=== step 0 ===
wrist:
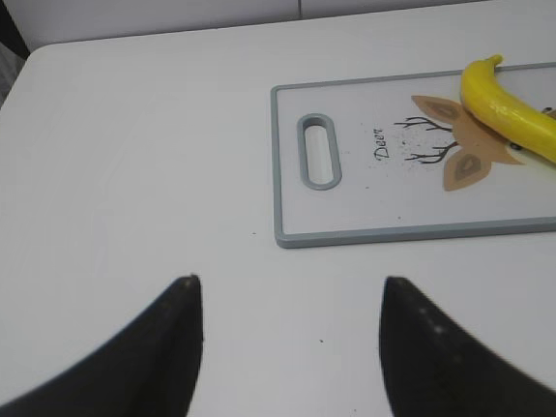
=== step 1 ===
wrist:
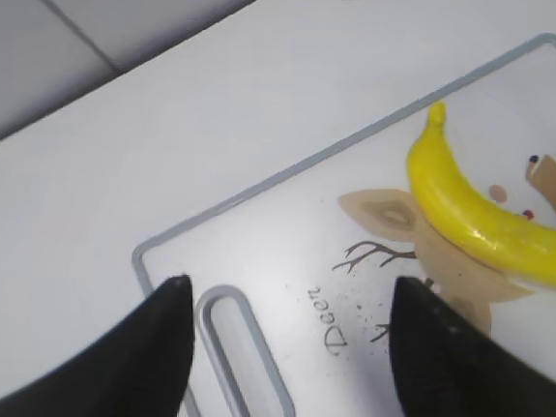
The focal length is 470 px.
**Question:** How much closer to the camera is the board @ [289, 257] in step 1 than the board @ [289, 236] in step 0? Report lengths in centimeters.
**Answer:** 8.1 centimetres

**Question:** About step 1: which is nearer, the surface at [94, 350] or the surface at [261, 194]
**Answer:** the surface at [94, 350]

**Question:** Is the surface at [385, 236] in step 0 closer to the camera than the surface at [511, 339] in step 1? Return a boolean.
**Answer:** false

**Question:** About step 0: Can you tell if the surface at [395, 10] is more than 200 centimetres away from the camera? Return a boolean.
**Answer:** false

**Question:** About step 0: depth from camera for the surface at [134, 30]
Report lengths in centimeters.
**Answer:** approximately 66.9 centimetres

